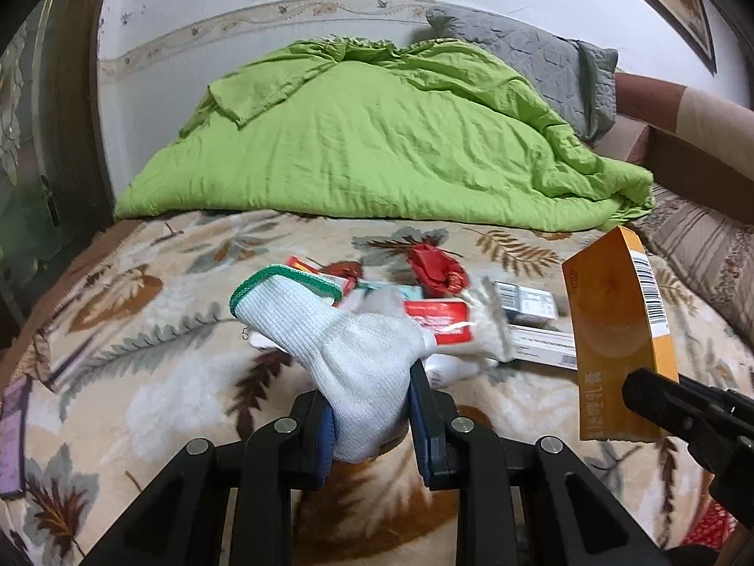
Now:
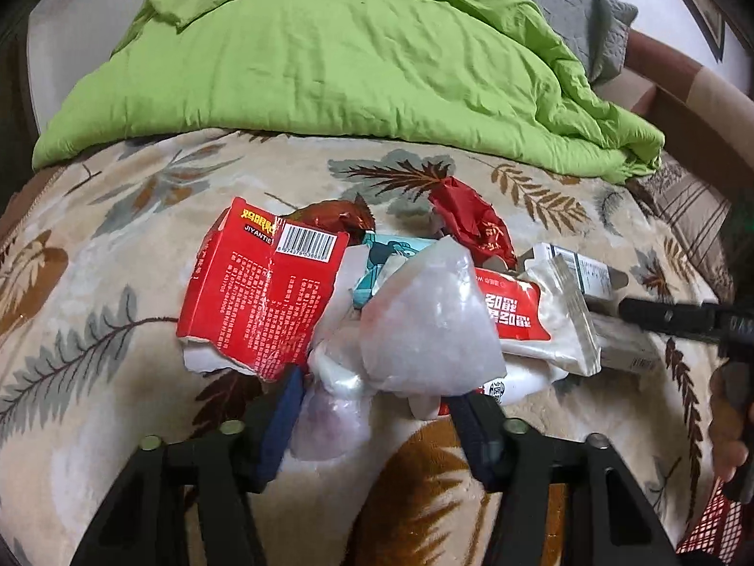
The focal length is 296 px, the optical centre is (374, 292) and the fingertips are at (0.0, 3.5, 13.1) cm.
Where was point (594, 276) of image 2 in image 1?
[535, 301]
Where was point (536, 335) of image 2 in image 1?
[466, 338]
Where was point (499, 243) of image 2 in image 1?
[460, 285]
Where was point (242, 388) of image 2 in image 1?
[281, 359]
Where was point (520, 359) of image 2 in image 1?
[457, 355]
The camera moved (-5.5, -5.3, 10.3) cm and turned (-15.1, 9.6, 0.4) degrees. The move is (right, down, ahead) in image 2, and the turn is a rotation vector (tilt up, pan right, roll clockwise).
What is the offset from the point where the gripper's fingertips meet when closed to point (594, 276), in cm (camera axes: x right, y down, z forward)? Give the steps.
Match in image 1: (535, 301)
Lens distortion: too large to triangulate
Estimated depth ≈ 18.3 cm
Right of the camera ≈ 17.1 cm
Down from the camera ≈ -1.2 cm
Offset = (right, down, depth) - fingertips = (17.1, -1.2, 18.3) - (0.0, 3.5, 13.1) = (17.1, -4.7, 5.2) cm
Between the fingers? no
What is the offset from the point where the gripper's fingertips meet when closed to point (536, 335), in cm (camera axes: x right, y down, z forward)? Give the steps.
Match in image 1: (466, 338)
Lens distortion: too large to triangulate
Estimated depth ≈ 13.2 cm
Right of the camera ≈ 8.1 cm
Down from the camera ≈ 2.2 cm
Offset = (right, down, depth) - fingertips = (8.1, 2.2, 13.2) - (0.0, 3.5, 13.1) = (8.1, -1.3, 0.1) cm
Between the fingers? no
